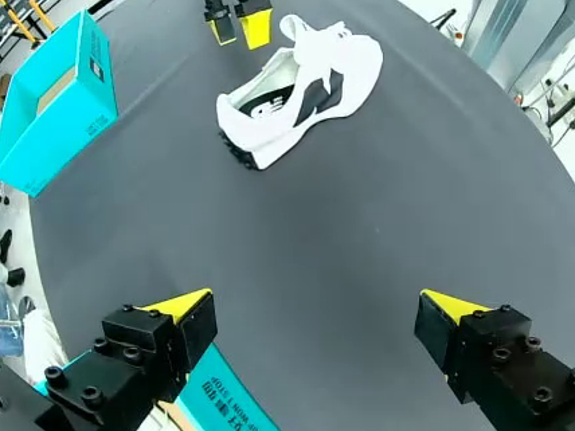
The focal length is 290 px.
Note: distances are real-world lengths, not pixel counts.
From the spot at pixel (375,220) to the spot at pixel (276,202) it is 13.7 cm.
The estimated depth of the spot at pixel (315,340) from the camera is 33.9 cm.
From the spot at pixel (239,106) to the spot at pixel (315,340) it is 32.6 cm.
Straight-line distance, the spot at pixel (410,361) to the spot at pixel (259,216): 28.4 cm.
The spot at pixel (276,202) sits 39.0 cm from the camera.
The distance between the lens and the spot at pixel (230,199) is 39.9 cm.
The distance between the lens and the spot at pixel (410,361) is 31.4 cm.
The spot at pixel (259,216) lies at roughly 38.7 cm from the camera.
